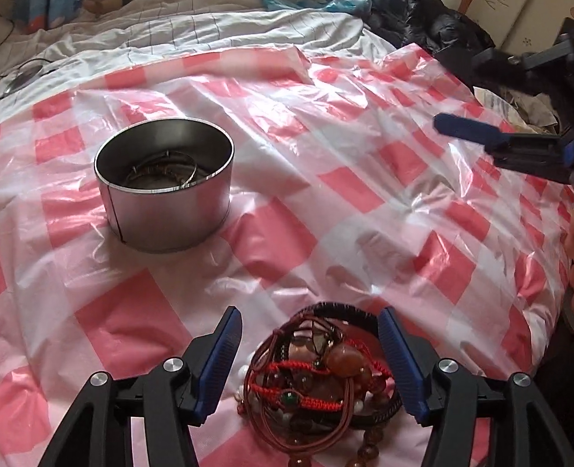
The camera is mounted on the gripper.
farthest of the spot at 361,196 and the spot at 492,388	The spot at 361,196.
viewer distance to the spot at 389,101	39.5 centimeters.
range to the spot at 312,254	18.2 centimeters.
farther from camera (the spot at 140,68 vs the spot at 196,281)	The spot at 140,68.
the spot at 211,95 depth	27.4 centimeters.
